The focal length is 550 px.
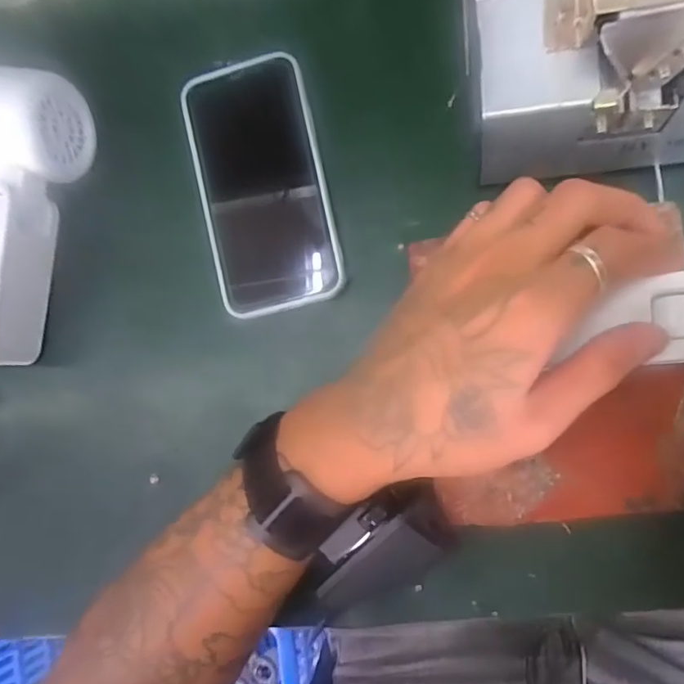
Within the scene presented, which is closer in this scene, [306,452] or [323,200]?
[306,452]

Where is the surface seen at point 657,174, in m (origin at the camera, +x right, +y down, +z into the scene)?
(0.169, -0.089, 0.288)

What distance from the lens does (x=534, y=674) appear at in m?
0.36

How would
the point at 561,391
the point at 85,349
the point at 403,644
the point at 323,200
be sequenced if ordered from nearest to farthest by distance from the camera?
the point at 561,391
the point at 323,200
the point at 85,349
the point at 403,644

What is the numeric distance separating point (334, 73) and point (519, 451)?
258mm

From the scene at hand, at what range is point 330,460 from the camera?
0.731 ft

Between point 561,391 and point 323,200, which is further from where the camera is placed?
point 323,200

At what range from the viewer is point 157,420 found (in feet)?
1.15

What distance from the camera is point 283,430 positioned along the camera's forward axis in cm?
24.7

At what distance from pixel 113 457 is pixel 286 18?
11.59 inches

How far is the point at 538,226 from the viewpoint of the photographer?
0.719 ft

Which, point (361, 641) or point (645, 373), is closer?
point (645, 373)

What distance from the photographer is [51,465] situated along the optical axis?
0.38 meters

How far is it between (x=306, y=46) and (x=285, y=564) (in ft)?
0.98

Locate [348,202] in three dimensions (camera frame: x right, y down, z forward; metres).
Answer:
(0.005, -0.080, 0.331)

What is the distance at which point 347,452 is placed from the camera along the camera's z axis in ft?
0.73

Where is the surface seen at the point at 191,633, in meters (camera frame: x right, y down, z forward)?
(-0.068, 0.133, 0.244)

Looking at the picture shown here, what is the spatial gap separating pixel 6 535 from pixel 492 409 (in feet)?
1.09

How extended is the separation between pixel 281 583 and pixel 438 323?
0.14m

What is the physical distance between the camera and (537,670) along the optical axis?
36.4 centimetres

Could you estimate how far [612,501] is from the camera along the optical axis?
240 mm

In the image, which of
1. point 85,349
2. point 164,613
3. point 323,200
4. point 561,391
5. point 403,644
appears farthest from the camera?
point 403,644

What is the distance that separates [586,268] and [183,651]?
0.787 feet
